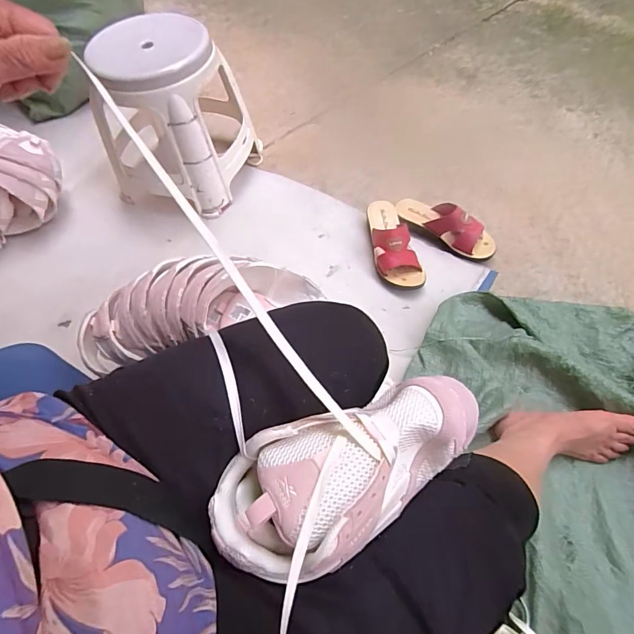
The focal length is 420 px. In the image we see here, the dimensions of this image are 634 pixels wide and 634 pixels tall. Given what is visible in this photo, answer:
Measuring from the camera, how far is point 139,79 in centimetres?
76.5

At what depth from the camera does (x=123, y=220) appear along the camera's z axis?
40.53 inches

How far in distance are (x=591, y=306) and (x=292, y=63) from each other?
42.21 inches

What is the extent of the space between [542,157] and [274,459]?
1.04 metres

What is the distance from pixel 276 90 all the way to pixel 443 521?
1.20 meters

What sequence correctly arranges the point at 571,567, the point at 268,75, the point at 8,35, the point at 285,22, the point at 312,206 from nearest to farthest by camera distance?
the point at 8,35 → the point at 571,567 → the point at 312,206 → the point at 268,75 → the point at 285,22

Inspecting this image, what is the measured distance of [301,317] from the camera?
0.44 meters

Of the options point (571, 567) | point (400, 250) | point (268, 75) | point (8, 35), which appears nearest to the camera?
point (8, 35)

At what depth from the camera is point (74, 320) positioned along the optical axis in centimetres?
86.8

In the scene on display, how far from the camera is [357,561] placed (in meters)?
0.32

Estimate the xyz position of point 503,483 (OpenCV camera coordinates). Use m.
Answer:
(0.196, 0.176, 0.441)

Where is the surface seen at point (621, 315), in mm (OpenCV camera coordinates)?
(559, -3, 768)

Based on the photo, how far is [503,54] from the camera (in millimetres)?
1283

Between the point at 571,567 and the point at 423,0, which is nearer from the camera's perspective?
the point at 571,567

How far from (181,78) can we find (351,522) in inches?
31.93

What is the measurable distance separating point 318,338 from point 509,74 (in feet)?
4.09

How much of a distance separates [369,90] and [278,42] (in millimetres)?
419

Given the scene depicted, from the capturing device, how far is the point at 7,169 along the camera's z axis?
879 mm

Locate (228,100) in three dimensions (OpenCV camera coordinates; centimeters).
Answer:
(-21.9, -53.8, 104.0)

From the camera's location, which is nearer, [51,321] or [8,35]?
[8,35]

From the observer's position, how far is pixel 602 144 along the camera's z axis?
3.445ft

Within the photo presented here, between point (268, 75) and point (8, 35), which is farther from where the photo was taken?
point (268, 75)

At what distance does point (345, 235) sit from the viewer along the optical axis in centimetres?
92.5
